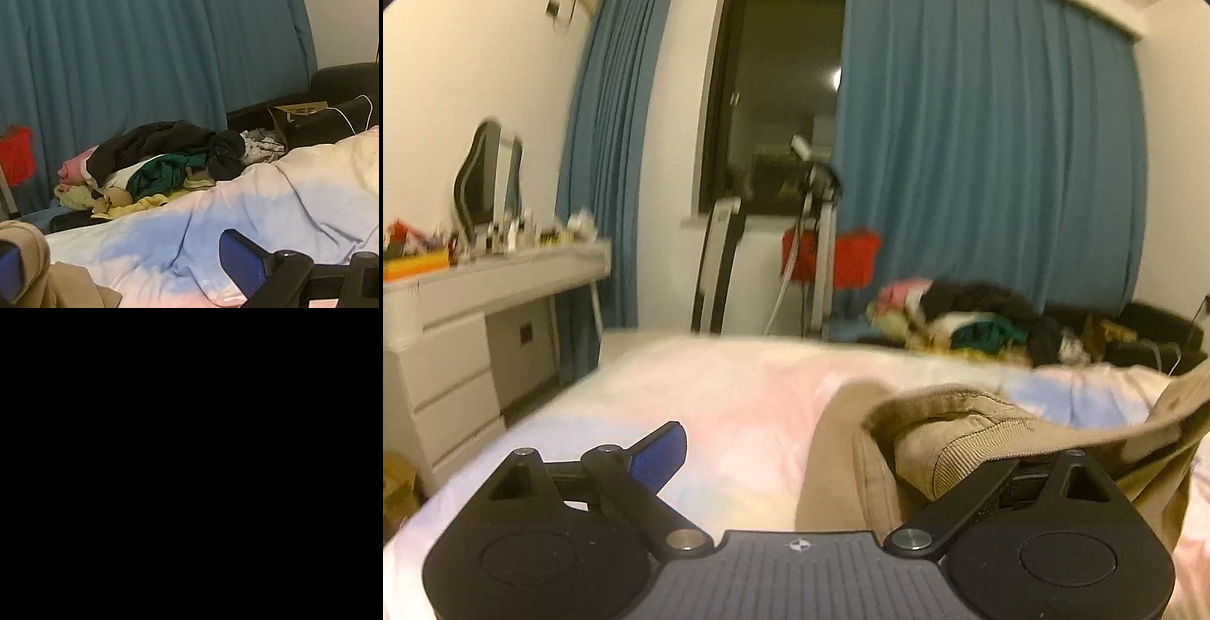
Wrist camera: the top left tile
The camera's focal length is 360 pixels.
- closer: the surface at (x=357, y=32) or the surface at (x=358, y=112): The surface at (x=358, y=112).
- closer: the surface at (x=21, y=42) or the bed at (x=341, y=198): The bed at (x=341, y=198).
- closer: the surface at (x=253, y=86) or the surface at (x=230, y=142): The surface at (x=230, y=142).
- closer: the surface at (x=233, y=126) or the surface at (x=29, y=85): The surface at (x=29, y=85).
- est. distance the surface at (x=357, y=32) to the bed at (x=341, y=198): 1.4 meters.
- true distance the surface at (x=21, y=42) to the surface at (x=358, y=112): 1.3 meters.
